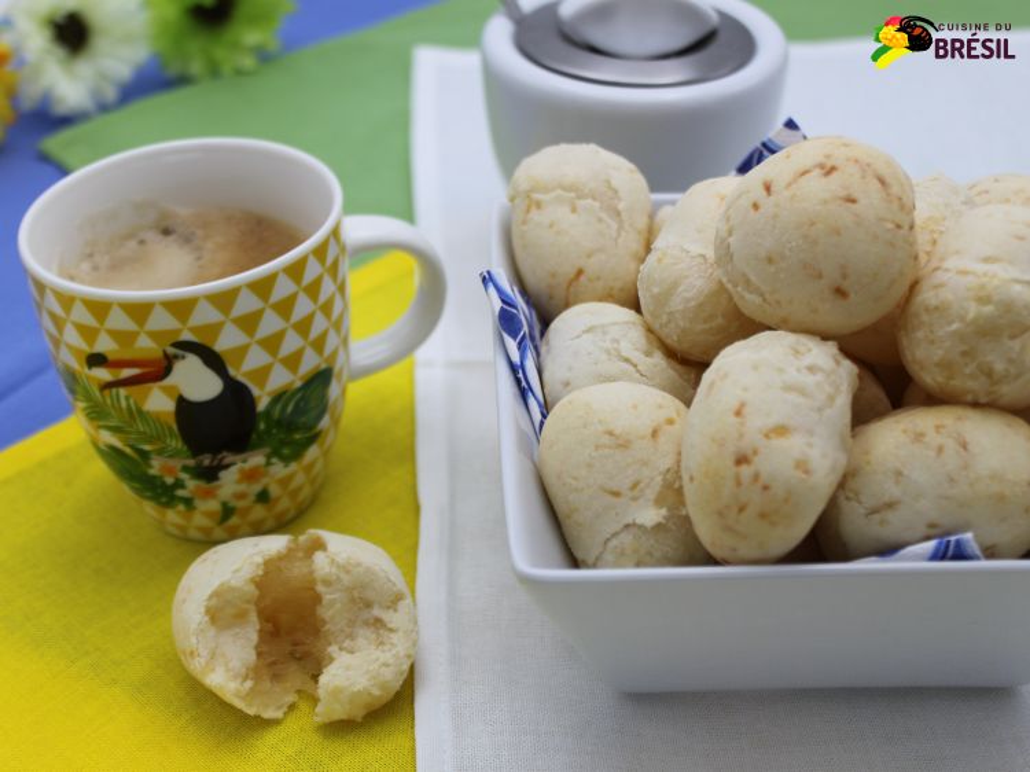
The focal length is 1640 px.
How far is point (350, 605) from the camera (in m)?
0.41
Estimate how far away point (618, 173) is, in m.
0.44
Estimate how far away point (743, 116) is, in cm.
52.8
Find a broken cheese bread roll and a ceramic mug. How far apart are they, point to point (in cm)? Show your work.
Broken cheese bread roll: at (295, 624), depth ≈ 41.5 cm
Ceramic mug: at (220, 341), depth ≈ 40.8 cm
Gap in the image plane ≈ 7.4 cm
Depth gap = 41.5 - 40.8 = 0.7 cm
Distance = √(gap in the image plane² + depth gap²) = √(7.4² + 0.7²) = 7.4 cm
